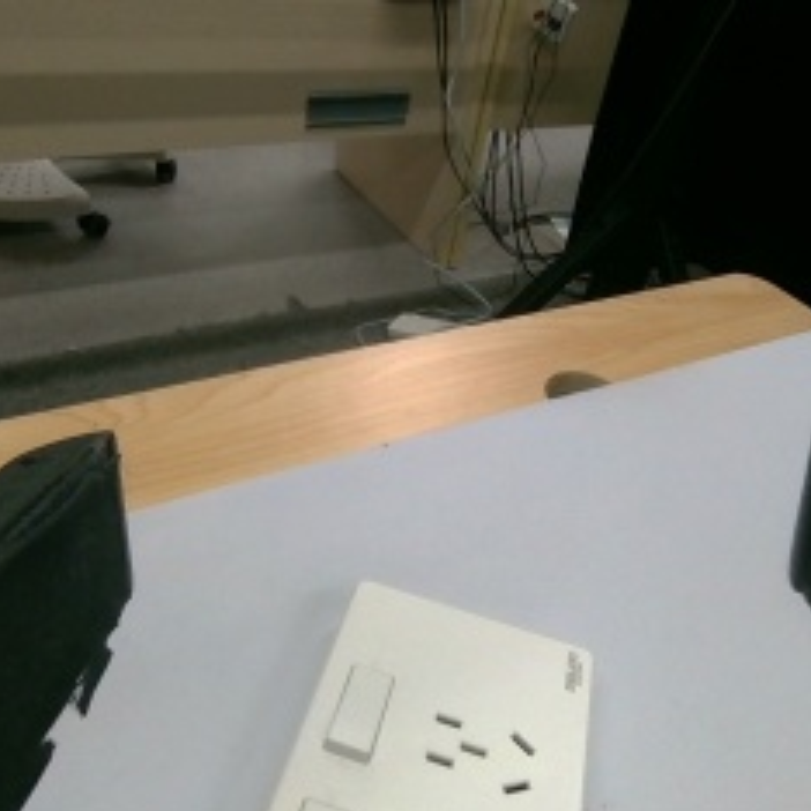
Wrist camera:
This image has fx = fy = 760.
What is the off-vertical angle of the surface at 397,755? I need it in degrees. 89
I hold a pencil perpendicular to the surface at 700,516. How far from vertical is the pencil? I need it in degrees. 0
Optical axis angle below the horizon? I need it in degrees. 40
